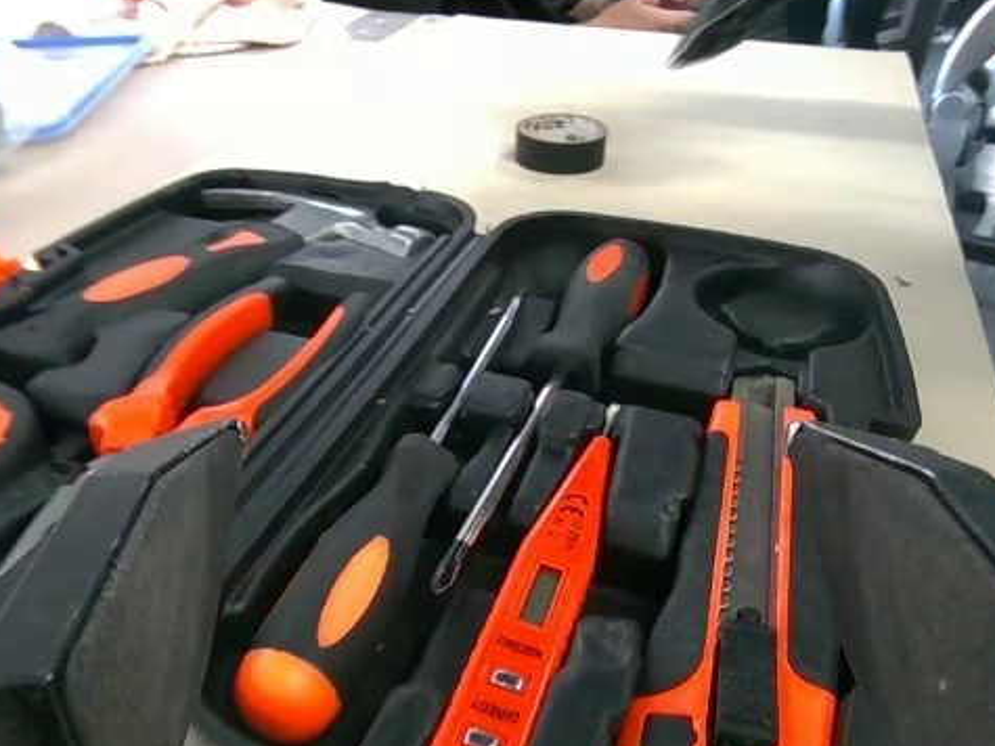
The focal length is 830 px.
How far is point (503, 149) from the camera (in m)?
0.470
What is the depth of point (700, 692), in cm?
15.7
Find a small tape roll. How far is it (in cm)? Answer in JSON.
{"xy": [558, 143], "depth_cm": 42.8}
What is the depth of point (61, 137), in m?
0.503
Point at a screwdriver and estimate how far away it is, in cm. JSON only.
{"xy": [329, 623], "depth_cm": 17.0}
